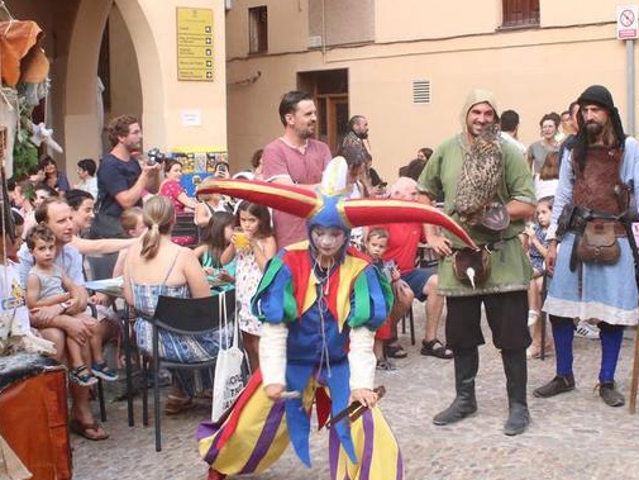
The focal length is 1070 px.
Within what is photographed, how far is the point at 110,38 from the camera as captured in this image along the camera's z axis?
1942 centimetres

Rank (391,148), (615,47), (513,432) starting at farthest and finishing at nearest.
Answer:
(391,148) → (615,47) → (513,432)

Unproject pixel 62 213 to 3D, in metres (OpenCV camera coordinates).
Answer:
(-1.56, -0.16, 6.57)

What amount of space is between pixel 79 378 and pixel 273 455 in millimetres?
1616

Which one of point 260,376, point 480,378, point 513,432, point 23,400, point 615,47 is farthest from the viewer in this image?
point 615,47

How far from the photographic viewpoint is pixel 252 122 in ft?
66.6

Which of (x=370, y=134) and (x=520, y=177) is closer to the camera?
(x=520, y=177)

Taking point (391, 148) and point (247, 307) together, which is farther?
point (391, 148)

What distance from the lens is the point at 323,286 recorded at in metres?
4.82

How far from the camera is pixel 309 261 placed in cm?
487

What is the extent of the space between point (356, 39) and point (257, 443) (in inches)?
560

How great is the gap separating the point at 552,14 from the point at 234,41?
272 inches

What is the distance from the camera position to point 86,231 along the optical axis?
8582 millimetres

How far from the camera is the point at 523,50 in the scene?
16475 mm

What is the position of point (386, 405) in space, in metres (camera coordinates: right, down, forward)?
(0.43, 1.07, 6.88)

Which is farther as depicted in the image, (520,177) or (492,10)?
(492,10)

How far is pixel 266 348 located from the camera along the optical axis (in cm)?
479

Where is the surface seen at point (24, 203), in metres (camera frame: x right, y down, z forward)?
(-2.55, -0.32, 9.40)

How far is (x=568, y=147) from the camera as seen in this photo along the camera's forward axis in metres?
6.70

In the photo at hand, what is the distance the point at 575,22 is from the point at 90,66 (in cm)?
741

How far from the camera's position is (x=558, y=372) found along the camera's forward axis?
6.95 meters

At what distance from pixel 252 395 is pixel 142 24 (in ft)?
32.4

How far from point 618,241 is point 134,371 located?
137 inches
